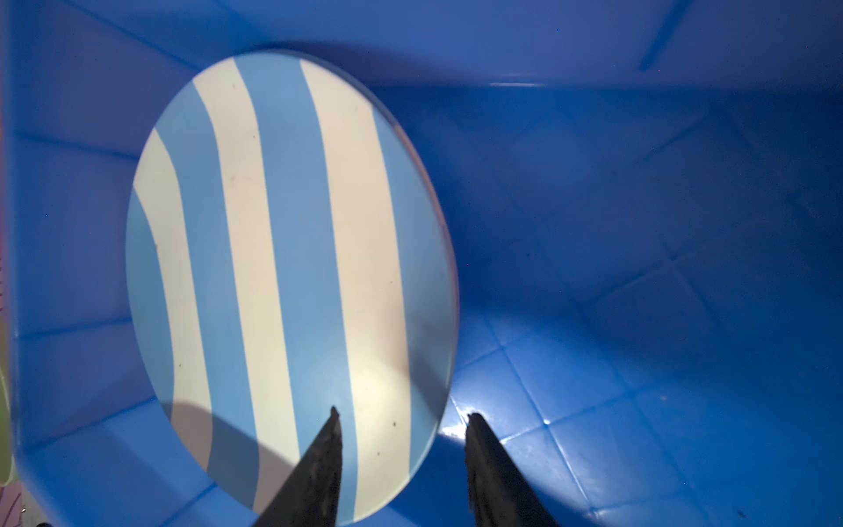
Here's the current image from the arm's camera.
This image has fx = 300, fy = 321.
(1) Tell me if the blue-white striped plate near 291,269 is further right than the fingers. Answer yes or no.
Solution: No
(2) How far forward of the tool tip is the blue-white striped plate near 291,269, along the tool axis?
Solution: 5.7 cm
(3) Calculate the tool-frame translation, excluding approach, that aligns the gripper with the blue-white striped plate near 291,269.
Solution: Left 4.9 cm, up 2.4 cm
